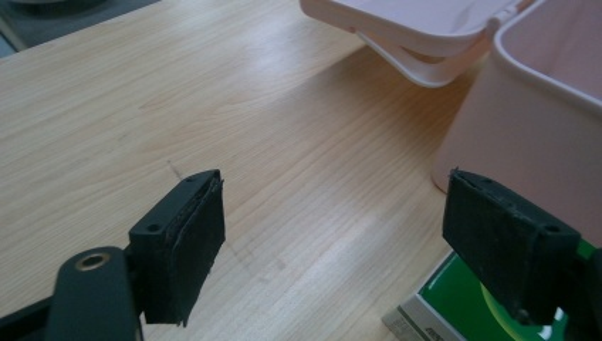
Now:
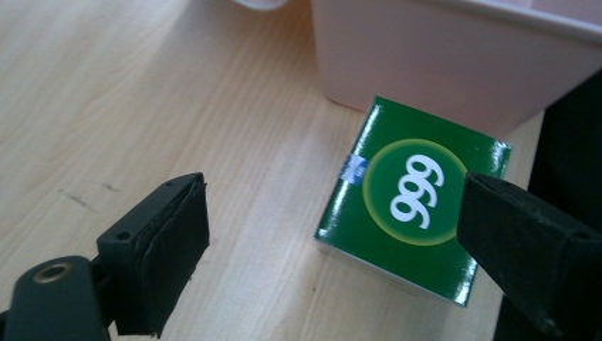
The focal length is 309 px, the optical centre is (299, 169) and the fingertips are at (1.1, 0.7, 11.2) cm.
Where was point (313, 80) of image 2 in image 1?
[423, 161]
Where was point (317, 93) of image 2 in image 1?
[424, 173]
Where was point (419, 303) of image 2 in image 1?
out of view
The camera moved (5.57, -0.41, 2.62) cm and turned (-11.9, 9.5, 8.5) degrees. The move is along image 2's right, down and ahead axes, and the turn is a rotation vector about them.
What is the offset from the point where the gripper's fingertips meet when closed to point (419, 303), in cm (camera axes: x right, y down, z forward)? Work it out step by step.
Match in image 1: out of view, so can't triangulate
Estimated depth: about 24.2 cm
Right of the camera = (x - centre x) * depth / focal length = (419 - 299) * 24.2 / 309 = 9.4 cm
Down from the camera = (y - centre y) * depth / focal length = (303 - 169) * 24.2 / 309 = 10.5 cm
From the fingertips = (right, down, depth) - fingertips = (9.4, 10.5, 24.2) - (1.1, 0.7, 11.2) = (8.3, 9.8, 13.0) cm
Would closing now pinch that exact spot? no
